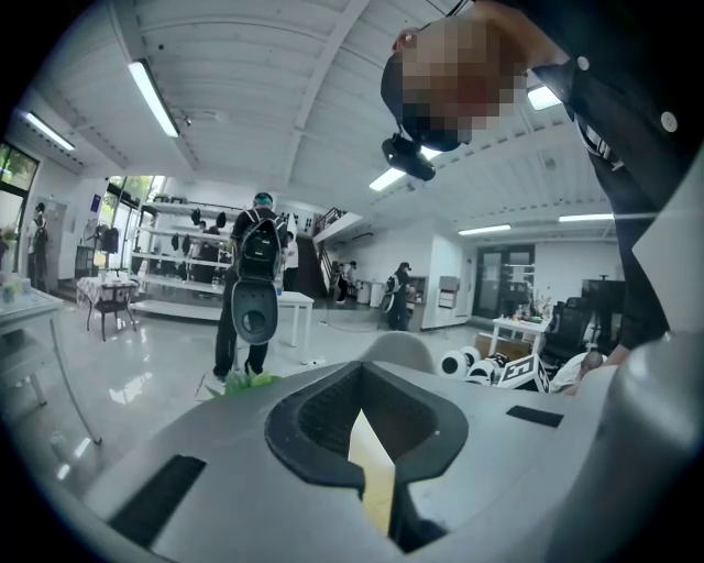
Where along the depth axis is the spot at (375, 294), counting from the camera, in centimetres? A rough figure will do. 466 centimetres
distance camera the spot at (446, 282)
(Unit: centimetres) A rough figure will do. 335 centimetres
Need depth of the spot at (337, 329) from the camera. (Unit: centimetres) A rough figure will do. 306 centimetres
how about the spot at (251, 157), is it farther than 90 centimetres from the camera Yes
